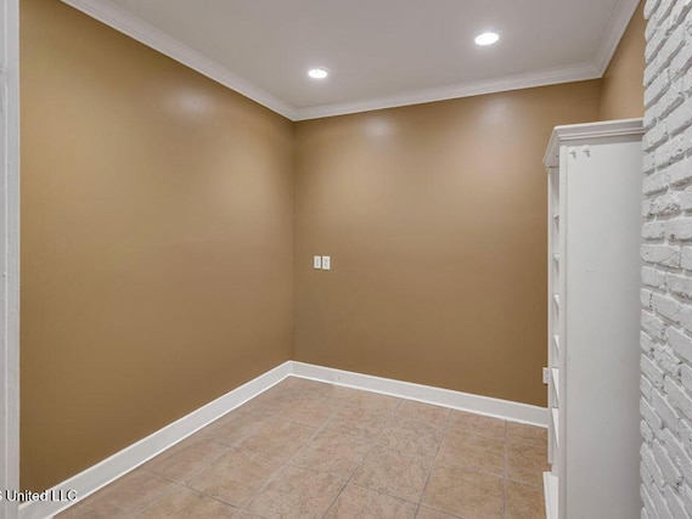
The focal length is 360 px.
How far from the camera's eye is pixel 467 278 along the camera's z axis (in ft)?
9.48

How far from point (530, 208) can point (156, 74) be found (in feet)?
8.89

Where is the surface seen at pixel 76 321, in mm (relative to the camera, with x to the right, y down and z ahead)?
(-1400, 323, 1933)

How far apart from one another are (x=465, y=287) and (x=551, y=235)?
37.1 inches

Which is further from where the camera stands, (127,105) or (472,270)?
(472,270)

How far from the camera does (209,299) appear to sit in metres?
2.73

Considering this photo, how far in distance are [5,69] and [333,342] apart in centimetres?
322

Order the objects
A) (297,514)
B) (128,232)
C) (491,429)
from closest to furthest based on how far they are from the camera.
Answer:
(297,514) → (128,232) → (491,429)

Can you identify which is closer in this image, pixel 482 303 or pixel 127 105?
pixel 127 105

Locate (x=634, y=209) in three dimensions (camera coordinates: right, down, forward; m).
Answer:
(1.08, -0.19, 1.33)

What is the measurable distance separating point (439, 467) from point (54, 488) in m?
2.06

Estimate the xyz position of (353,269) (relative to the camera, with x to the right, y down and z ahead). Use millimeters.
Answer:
(74, 91, 3341)

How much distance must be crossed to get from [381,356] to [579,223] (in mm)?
2198

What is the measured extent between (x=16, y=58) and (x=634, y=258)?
1.73m

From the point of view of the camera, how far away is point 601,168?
1.36m

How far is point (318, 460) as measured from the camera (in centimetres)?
228

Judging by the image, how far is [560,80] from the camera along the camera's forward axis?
2.56 meters

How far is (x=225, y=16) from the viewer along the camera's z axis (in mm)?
2065

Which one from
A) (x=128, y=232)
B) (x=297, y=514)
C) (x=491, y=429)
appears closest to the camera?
(x=297, y=514)

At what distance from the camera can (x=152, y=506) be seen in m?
1.91

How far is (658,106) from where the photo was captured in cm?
117

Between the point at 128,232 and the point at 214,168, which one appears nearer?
the point at 128,232

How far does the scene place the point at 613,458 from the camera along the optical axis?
4.44 ft
